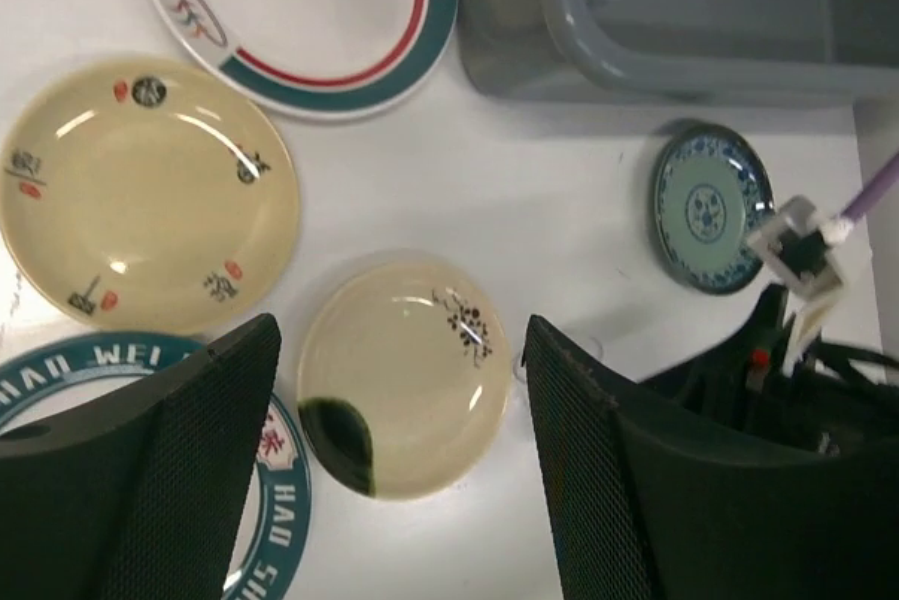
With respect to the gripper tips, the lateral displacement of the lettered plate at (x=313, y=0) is 65 millimeters left.
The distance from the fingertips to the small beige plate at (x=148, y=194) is 234 millimeters.
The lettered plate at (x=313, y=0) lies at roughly 369 millimeters from the camera.
